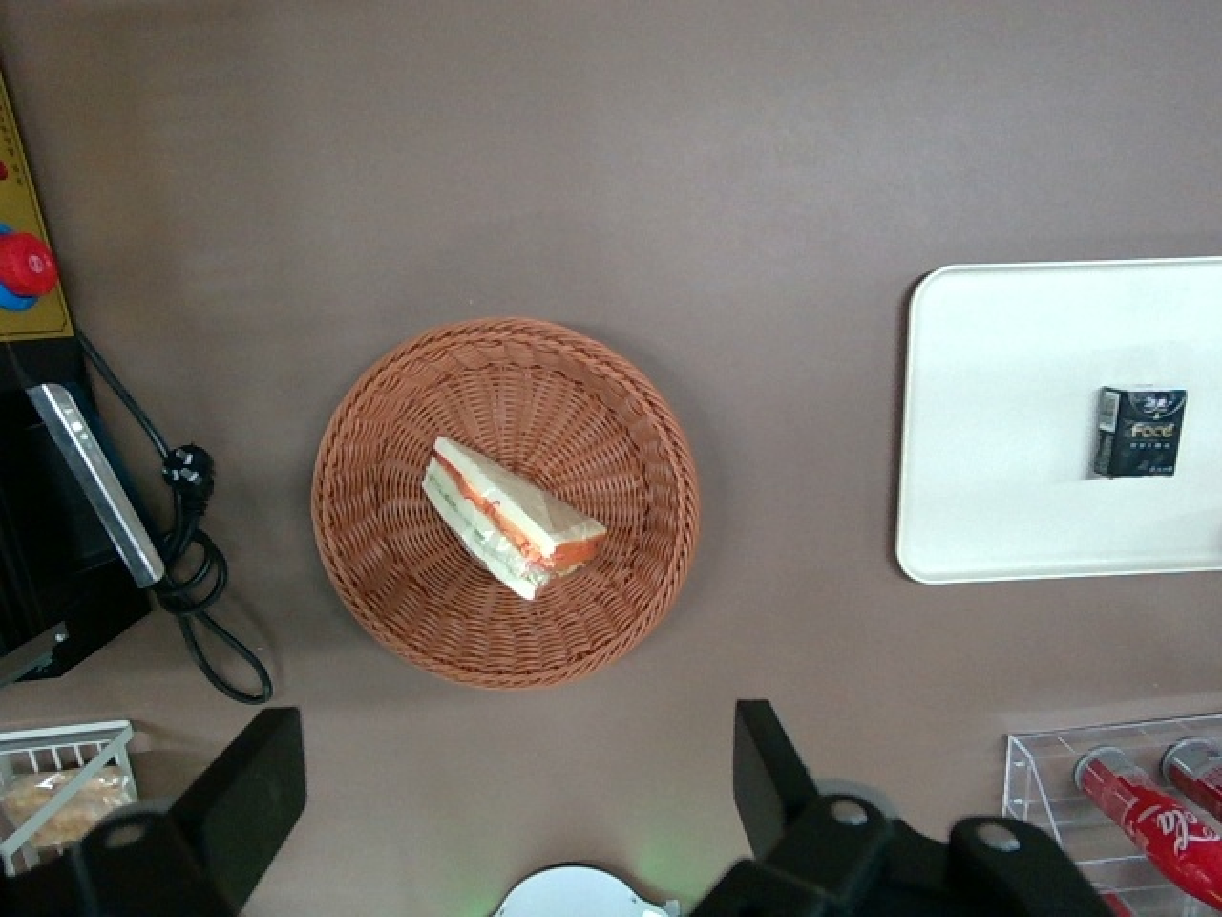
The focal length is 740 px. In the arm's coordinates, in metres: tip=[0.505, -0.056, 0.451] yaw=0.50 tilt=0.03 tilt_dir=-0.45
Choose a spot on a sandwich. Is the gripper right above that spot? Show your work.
Sandwich: pixel (520, 530)
Where the gripper would land: (588, 431)
Offset right in the picture ~ -0.047 m
Offset up in the picture ~ -0.054 m
Picture right, in the arm's axes = (cos(yaw), sin(yaw)) = (cos(0.50), sin(0.50)) = (0.878, 0.479)
Picture up, in the arm's axes = (-sin(yaw), cos(yaw)) = (-0.479, 0.878)
Move = offset right * picture right + offset up * picture up = -0.047 * (0.878, 0.479) + (-0.054) * (-0.479, 0.878) = (-0.015, -0.070) m
New position = tip + move = (0.505, -0.056) + (-0.015, -0.070) = (0.490, -0.126) m
Length of the move = sqrt((-0.015)**2 + (-0.070)**2) = 0.072 m
Lined up (within 0.02 m)? 0.072 >= 0.02, so no
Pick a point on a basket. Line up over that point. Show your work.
Basket: pixel (524, 390)
Where the gripper would land: (588, 431)
Offset right in the picture ~ -0.050 m
Offset up in the picture ~ 0.033 m
Picture right, in the arm's axes = (cos(yaw), sin(yaw)) = (cos(0.50), sin(0.50)) = (0.878, 0.479)
Picture up, in the arm's axes = (-sin(yaw), cos(yaw)) = (-0.479, 0.878)
Move = offset right * picture right + offset up * picture up = -0.050 * (0.878, 0.479) + 0.033 * (-0.479, 0.878) = (-0.060, 0.005) m
New position = tip + move = (0.505, -0.056) + (-0.060, 0.005) = (0.445, -0.051) m
Length of the move = sqrt((-0.060)**2 + 0.005**2) = 0.060 m
Already lined up (within 0.02 m)? 0.060 >= 0.02, so no
